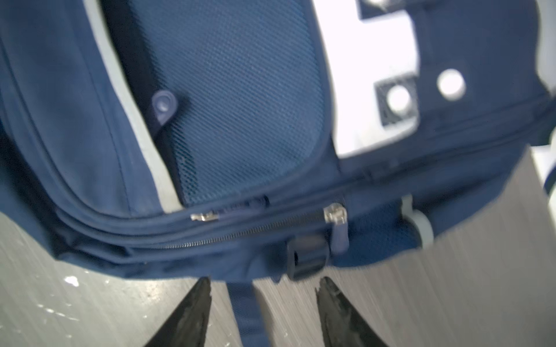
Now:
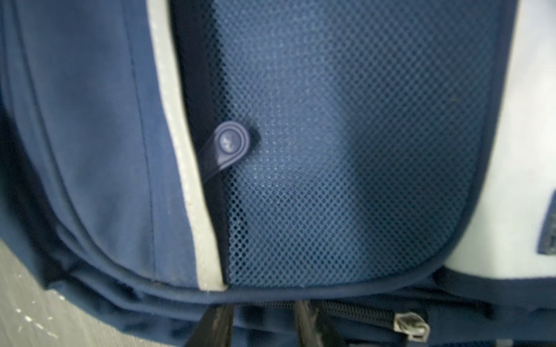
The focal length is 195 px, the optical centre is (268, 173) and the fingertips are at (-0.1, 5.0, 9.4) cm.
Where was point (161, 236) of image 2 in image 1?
[130, 184]
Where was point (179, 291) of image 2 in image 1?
[149, 218]
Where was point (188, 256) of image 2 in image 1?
[151, 189]
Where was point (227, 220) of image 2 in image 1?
[175, 160]
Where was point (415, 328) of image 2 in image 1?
[337, 212]
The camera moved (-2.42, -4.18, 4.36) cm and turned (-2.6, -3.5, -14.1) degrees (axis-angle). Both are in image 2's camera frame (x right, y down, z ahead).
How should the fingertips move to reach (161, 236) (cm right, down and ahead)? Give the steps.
Match in image 1: (130, 184)
Lens distortion: small
Corrected for the turn = (130, 184) rotated by (2.6, 3.5, 14.1) degrees = (149, 144)
Shift in y = 144 - 236 = -92 px
Pixels from centre = 144 - 173 = -29 px
Depth = (focal length * move down - pixels from centre * move ahead) / shift = (195 * (-4.18) - (-29) * 4.36) / (-92) = (-815.1 - (-126.44)) / (-92) = -688.66 / (-92) = 7.5 cm
Right of the camera ≈ -4.1 cm
Down from the camera ≈ 2.2 cm
Offset = (right, down, depth) - fingertips = (-4.1, 2.2, 7.5) - (-0.1, 5.0, 9.4) = (-4.0, -2.8, -1.9) cm
Would closing now pinch that exact spot? no
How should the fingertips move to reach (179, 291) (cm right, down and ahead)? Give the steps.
Match in image 1: (149, 218)
Lens distortion: small
Corrected for the turn = (149, 218) rotated by (2.6, 3.5, 14.1) degrees = (159, 180)
Shift in y = 180 - 291 = -111 px
Pixels from centre = 180 - 173 = 7 px
Depth = (focal length * move down - pixels from centre * move ahead) / shift = (195 * (-4.18) - 7 * 4.36) / (-111) = (-815.1 - 30.52) / (-111) = -845.62 / (-111) = 7.6 cm
Right of the camera ≈ -3.5 cm
Down from the camera ≈ 4.3 cm
Offset = (right, down, depth) - fingertips = (-3.5, 4.3, 7.6) - (-0.1, 5.0, 9.4) = (-3.4, -0.7, -1.8) cm
Would closing now pinch that exact spot? maybe
